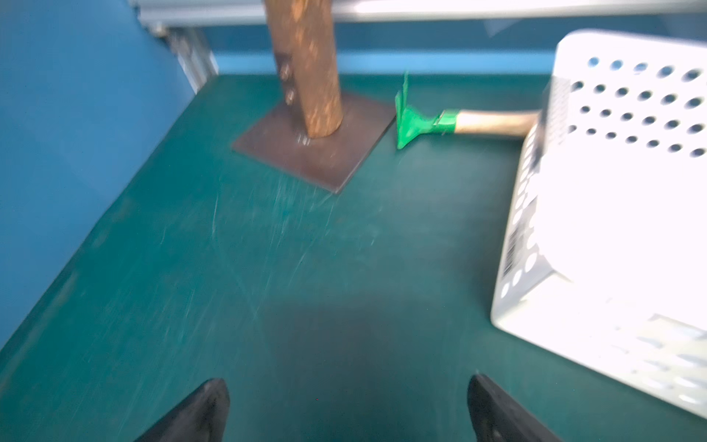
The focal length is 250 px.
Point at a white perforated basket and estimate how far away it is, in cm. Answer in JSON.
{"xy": [630, 107], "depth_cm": 19.2}
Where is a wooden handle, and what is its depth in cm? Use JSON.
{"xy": [492, 123], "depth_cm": 23.3}
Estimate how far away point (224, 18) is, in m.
0.29
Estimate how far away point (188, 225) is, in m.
0.23
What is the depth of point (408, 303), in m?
0.17
